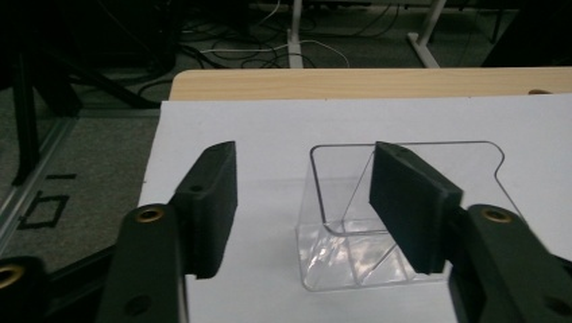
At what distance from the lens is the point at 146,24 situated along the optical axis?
1.20 meters

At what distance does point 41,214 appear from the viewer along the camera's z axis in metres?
0.92

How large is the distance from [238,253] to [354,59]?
4.987 feet

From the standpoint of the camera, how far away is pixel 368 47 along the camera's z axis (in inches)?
65.07

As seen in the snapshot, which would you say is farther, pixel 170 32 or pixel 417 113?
pixel 170 32

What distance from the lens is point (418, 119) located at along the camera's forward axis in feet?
1.18

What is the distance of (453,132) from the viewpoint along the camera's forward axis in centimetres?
34.8

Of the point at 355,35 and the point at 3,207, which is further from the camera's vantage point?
the point at 355,35

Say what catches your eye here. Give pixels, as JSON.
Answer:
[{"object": "clear plastic organizer", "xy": [351, 248]}]

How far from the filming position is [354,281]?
0.714ft

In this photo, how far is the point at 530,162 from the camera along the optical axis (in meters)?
0.33

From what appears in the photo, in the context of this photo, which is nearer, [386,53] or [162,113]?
[162,113]

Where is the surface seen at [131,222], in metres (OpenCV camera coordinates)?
(-0.037, 0.014, 0.069)

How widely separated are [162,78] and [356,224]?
1352mm

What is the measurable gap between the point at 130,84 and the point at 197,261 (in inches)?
57.67

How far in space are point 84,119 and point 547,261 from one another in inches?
56.93

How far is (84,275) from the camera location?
2.60 inches

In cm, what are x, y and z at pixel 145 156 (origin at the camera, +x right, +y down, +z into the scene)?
(-52.3, -1.9, 108.3)
